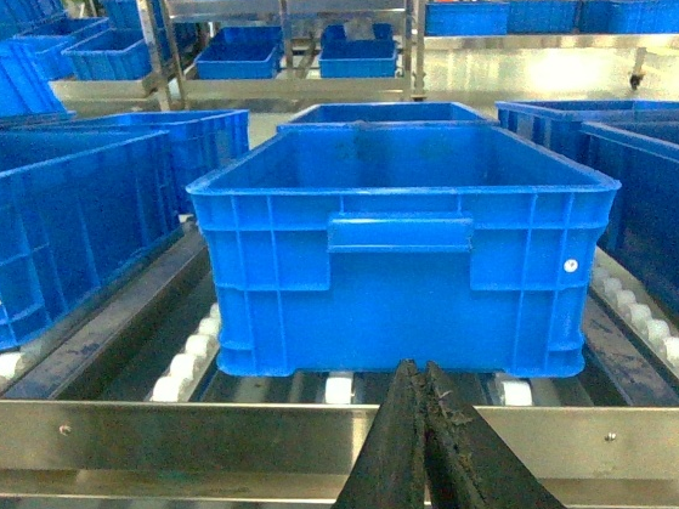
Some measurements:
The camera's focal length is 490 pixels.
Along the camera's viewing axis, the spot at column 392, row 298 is 38 cm out.
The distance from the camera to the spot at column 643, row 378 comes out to 38 cm.
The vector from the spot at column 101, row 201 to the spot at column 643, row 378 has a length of 61 cm.
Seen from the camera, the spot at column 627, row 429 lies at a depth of 34 cm.
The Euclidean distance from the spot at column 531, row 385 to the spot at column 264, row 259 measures 24 cm.
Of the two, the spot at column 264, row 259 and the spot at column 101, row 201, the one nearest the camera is the spot at column 264, row 259.
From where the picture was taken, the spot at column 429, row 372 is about 11 cm away.
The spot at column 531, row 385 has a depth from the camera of 40 cm.
